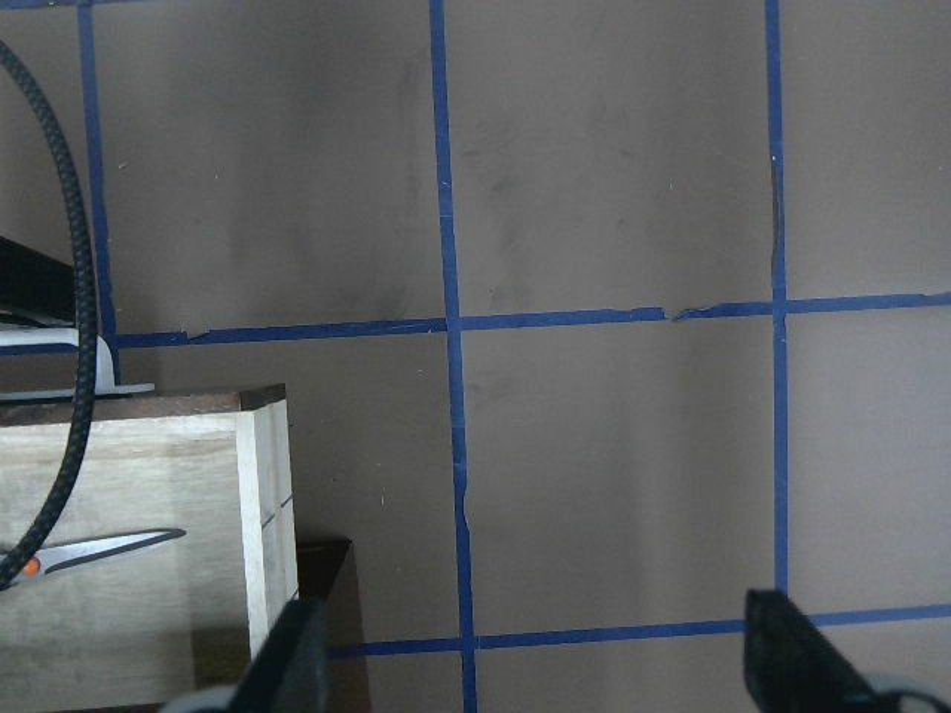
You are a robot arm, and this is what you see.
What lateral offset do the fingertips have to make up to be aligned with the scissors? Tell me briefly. 0.243 m left, roughly.
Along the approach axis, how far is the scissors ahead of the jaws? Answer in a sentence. I'd say 0.204 m.
